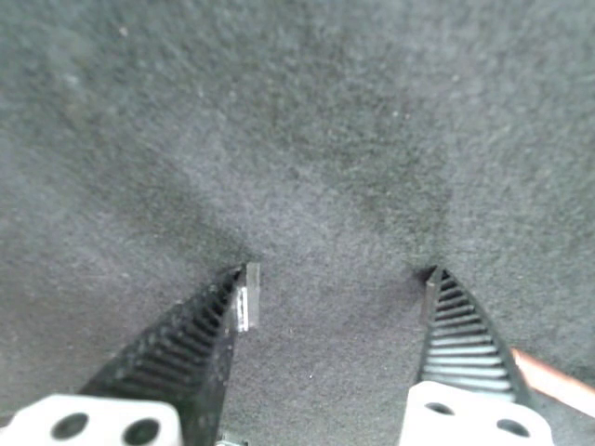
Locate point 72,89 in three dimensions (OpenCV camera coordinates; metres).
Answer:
(-0.048, -0.028, 0.095)

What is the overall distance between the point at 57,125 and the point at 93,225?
2.9 centimetres

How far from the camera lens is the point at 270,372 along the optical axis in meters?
0.171

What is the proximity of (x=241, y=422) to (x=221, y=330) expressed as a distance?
121mm

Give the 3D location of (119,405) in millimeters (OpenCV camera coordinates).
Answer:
(-30, 33, 75)

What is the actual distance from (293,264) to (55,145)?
0.072m

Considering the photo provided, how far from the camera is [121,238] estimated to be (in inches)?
4.77

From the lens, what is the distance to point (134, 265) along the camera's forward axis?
5.07 inches

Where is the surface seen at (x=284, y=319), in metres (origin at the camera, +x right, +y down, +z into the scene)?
(-0.002, 0.036, 0.148)

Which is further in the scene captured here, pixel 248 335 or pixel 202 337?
pixel 248 335

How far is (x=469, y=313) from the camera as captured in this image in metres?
0.104

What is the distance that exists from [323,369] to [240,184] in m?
0.096

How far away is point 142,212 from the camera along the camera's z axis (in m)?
0.115

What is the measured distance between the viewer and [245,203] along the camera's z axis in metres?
0.115

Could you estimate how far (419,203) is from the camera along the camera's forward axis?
0.116 m

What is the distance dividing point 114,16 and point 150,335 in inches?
2.64

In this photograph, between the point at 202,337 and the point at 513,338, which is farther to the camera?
the point at 513,338

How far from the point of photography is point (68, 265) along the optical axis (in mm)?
128

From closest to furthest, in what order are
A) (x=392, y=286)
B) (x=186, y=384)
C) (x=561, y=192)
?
(x=186, y=384) → (x=561, y=192) → (x=392, y=286)

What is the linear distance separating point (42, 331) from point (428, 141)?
0.141m

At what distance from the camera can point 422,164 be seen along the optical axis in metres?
0.106

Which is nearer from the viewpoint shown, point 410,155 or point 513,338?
point 410,155

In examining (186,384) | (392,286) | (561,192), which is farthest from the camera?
(392,286)
